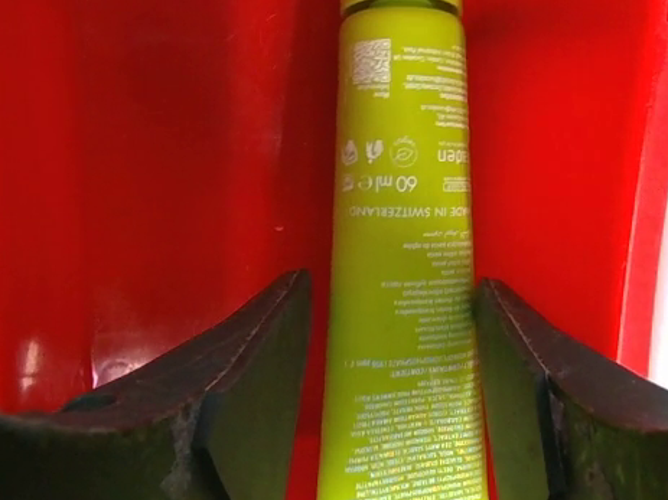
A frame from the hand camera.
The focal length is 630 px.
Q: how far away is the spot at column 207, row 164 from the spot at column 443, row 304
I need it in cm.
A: Just about 7.0 cm.
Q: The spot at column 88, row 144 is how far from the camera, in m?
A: Depth: 0.154 m.
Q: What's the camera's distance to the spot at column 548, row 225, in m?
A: It's roughly 0.133 m from the lens.
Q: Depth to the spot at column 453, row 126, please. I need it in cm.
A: That's 13.8 cm.
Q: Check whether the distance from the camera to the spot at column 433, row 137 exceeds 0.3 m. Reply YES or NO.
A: NO
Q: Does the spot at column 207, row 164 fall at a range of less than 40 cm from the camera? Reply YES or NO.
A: YES
